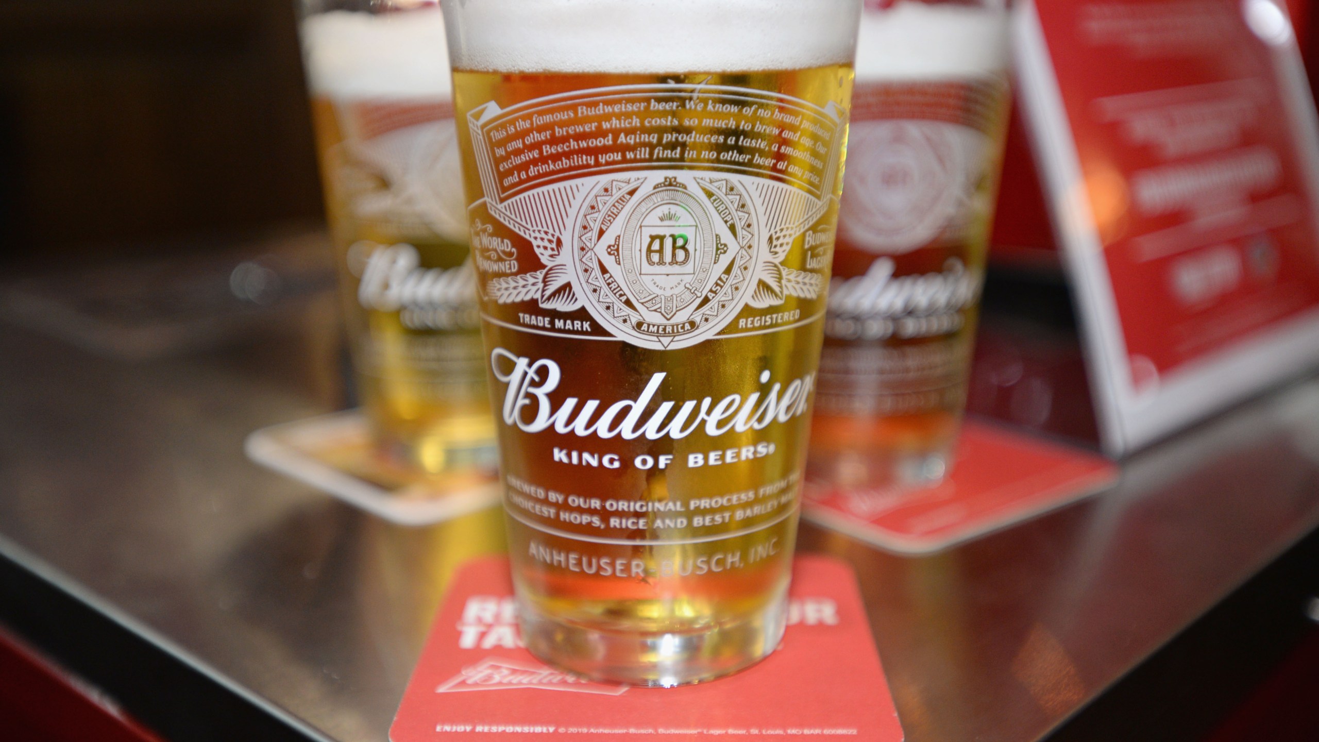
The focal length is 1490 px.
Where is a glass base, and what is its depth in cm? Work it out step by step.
Location: (655, 647)
Edge pixels: (530, 650), (781, 639)
Span in the image = √((781 - 530)² + (650 - 639)²) = 251 px
Physical span ≈ 5.6 cm
Depth = focal length · physical span / span in the image = 1490 · 5.6 / 251 = 33.2 cm
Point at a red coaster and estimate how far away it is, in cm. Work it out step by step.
Location: (579, 709)
Edge pixels: (409, 681), (880, 674)
Span in the image = √((880 - 409)² + (681 - 674)²) = 471 px
Physical span ≈ 10.4 cm
Depth = focal length · physical span / span in the image = 1490 · 10.4 / 471 = 32.9 cm
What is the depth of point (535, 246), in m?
0.309
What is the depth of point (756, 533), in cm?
33.0
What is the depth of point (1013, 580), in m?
0.387
